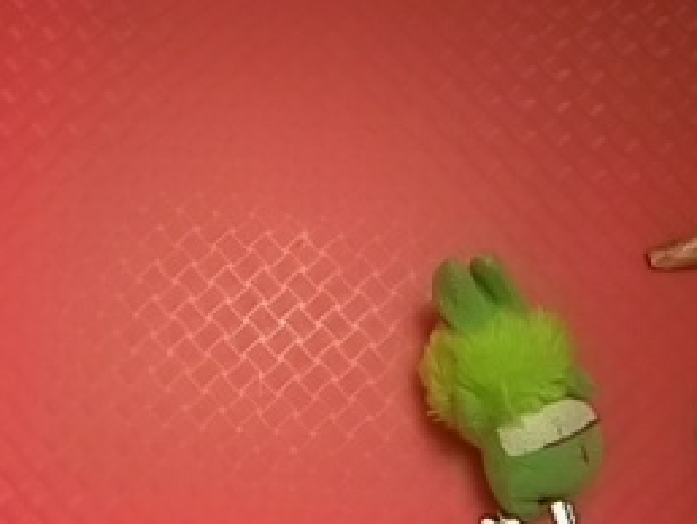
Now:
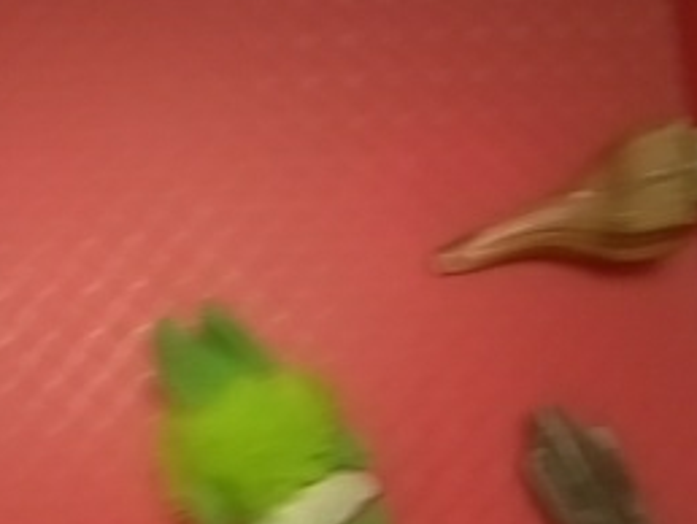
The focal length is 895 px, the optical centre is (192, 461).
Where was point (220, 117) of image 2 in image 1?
[490, 123]
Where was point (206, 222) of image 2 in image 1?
[471, 202]
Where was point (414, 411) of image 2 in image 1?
[620, 371]
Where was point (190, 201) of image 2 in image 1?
[460, 184]
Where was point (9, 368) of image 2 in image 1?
[302, 293]
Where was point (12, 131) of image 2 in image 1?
[326, 112]
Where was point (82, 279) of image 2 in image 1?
[368, 232]
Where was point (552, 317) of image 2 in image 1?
out of view
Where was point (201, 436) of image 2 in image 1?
[469, 352]
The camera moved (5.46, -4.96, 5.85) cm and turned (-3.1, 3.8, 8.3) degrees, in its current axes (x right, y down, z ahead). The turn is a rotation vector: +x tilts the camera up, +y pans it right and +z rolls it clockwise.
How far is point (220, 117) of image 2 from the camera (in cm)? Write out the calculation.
Match in image 1: (490, 123)
Lens distortion: small
Without the rotation = (490, 123) rotated by (3.1, -3.8, -8.3) degrees = (376, 37)
Shift in x = 376 - 220 = 156 px
Pixels from centre = 376 - 192 = 184 px
Depth = (focal length × move right - pixels from centre × move ahead) / shift = (895 × 5.46 - 184 × 5.85) / 156 = (4886.7 - 1076.4) / 156 = 3810.3 / 156 = 24.4 cm
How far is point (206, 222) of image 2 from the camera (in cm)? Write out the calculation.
Match in image 1: (471, 202)
Lens distortion: small
Without the rotation = (471, 202) rotated by (3.1, -3.8, -8.3) degrees = (368, 120)
Shift in x = 368 - 206 = 162 px
Pixels from centre = 368 - 192 = 176 px
Depth = (focal length × move right - pixels from centre × move ahead) / shift = (895 × 5.46 - 176 × 5.85) / 162 = (4886.7 - 1029.6) / 162 = 3857.1 / 162 = 23.8 cm
